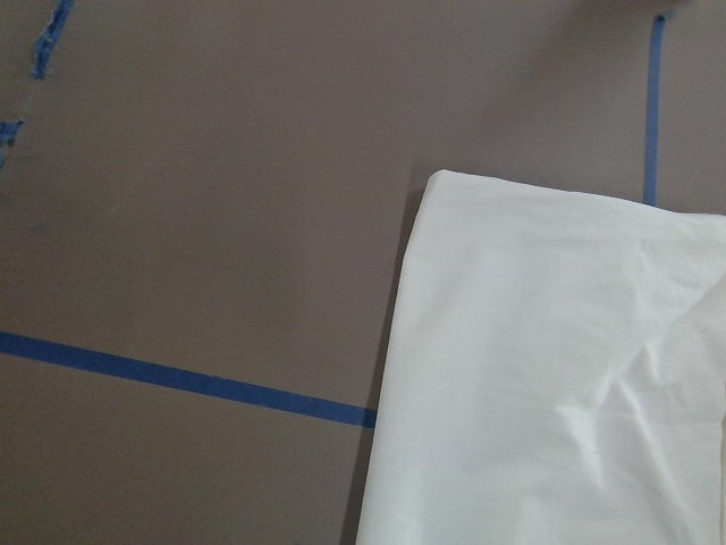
(1) What is the depth value of the surface at column 490, row 254?
Solution: 33.1 centimeters.
(2) Where along the depth axis is the surface at column 362, row 58, counting from the camera?
Solution: 34.6 centimeters.
(3) Of the two, the surface at column 394, row 467 and the surface at column 324, row 40, which one is farther back?
Solution: The surface at column 324, row 40.
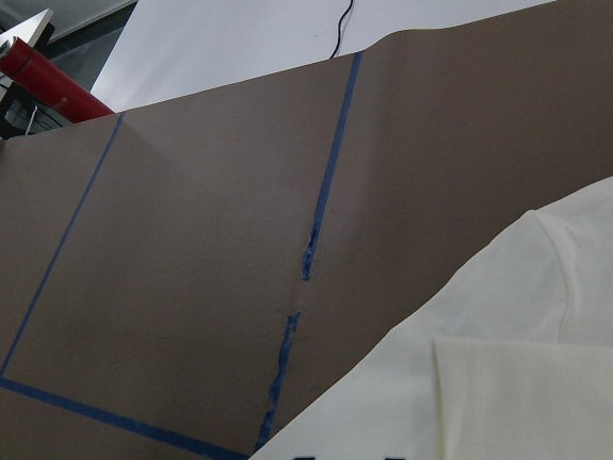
(4) What is the depth value of the surface at column 218, row 35?
Solution: 92.6 centimeters.
(5) Where along the depth axis is the surface at column 129, row 285, counting from the camera?
Solution: 53.6 centimeters.
(6) Of the two, the surface at column 295, row 76 and the surface at column 230, row 323, which one is farther back?
Solution: The surface at column 295, row 76.
